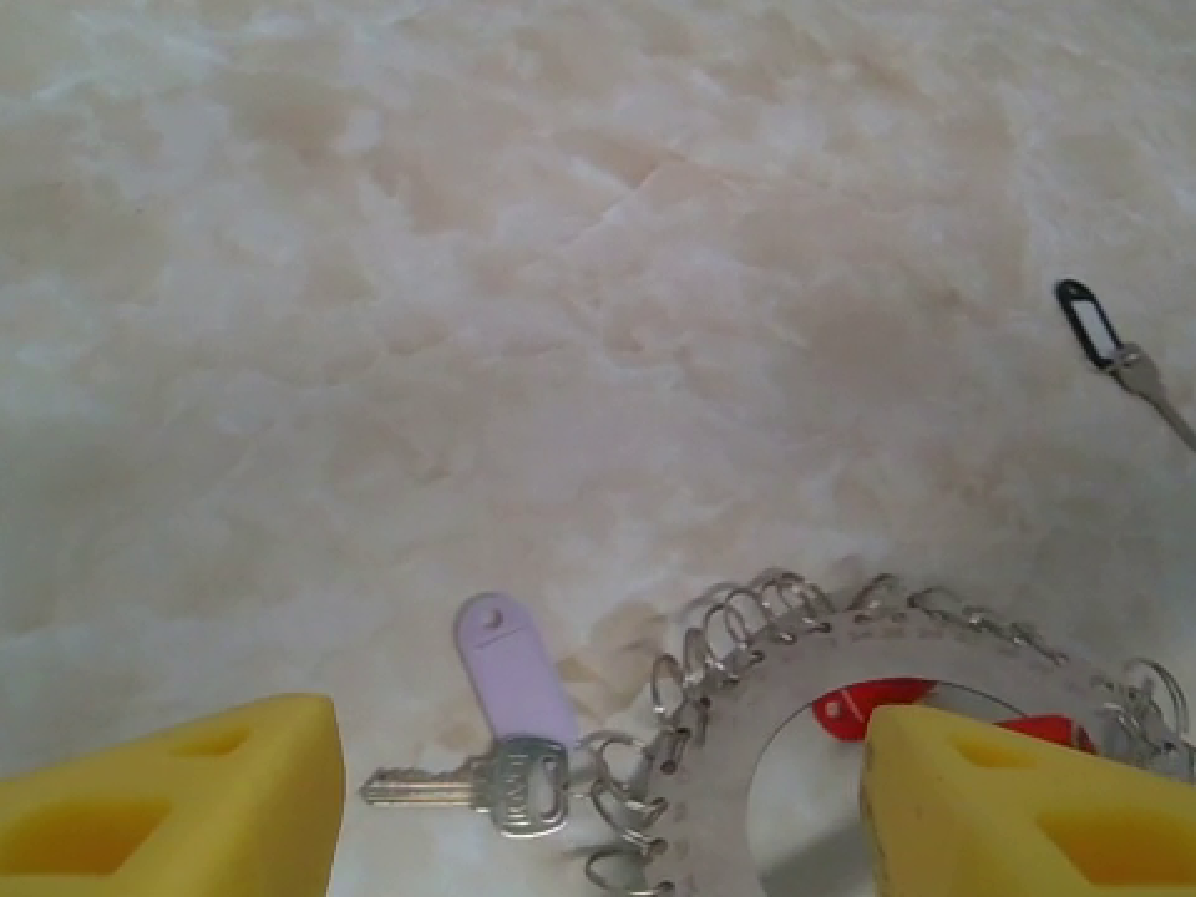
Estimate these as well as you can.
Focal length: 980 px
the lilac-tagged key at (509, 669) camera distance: 27 cm
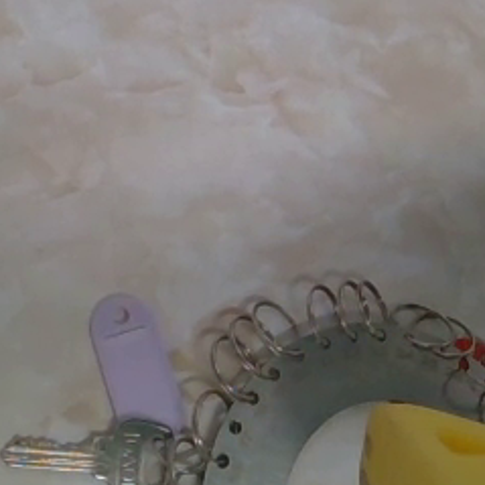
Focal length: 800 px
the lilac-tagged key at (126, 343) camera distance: 26 cm
